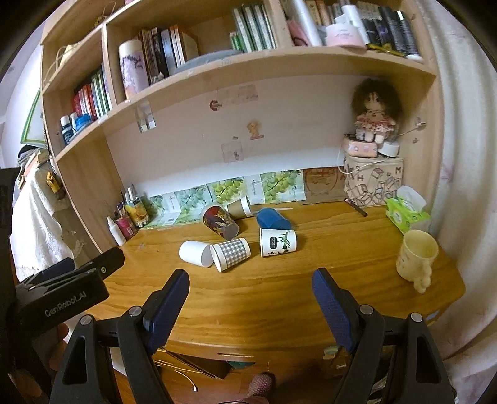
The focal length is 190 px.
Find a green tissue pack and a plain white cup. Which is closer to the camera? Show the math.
Green tissue pack: pixel (401, 212), depth: about 40.2 cm
Plain white cup: pixel (195, 253), depth: about 46.0 cm
Comparison: 40.2 < 46.0
Answer: green tissue pack
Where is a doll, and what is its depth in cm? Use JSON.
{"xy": [376, 107], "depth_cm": 41.3}
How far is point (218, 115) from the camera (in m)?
0.57
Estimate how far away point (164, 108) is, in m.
0.56
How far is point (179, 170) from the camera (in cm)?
69.2
